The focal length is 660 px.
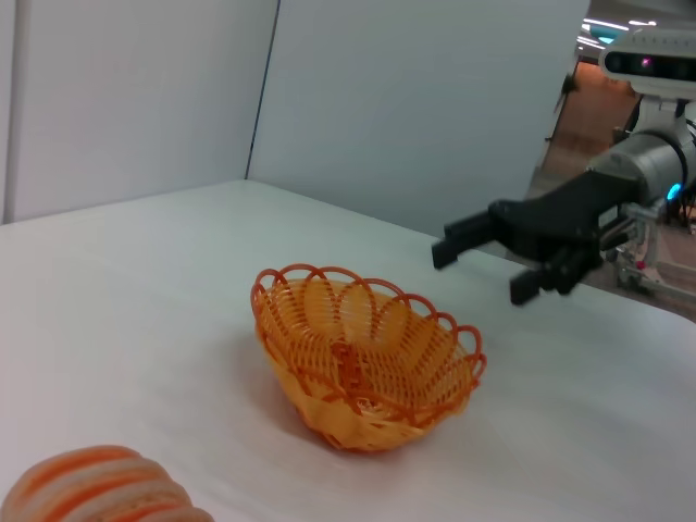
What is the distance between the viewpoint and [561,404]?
18.15 inches

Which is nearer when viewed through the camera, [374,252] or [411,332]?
[411,332]

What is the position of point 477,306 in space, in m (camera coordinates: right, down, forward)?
(0.128, 0.039, 0.617)

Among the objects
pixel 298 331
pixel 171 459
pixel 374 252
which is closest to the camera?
pixel 171 459

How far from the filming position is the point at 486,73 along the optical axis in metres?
0.787

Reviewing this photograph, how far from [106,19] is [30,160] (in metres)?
0.135

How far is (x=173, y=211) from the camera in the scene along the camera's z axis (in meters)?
0.680

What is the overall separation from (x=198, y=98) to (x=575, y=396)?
493mm

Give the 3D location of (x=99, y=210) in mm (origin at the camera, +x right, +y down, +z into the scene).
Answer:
(-226, -51, 626)

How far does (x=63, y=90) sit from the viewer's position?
0.546 metres

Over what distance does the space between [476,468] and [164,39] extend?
493mm

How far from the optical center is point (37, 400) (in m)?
0.329

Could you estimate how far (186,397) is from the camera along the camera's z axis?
14.20 inches

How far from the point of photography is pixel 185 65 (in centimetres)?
68.6

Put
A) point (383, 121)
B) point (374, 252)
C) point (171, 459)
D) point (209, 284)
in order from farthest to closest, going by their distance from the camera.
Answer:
point (383, 121), point (374, 252), point (209, 284), point (171, 459)

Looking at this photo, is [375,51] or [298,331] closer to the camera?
[298,331]

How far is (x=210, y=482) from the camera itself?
300 mm

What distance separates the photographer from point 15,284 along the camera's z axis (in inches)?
17.45

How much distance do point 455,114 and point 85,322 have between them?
0.541m

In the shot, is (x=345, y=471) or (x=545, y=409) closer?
(x=345, y=471)

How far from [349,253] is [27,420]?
40.8cm

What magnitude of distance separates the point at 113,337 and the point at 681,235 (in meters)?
3.859

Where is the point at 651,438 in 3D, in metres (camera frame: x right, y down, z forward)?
(0.206, 0.116, 0.443)
